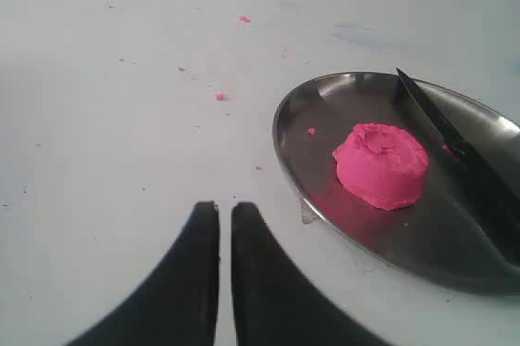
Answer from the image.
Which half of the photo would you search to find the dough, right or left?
Right
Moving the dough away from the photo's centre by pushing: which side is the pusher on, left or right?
Left
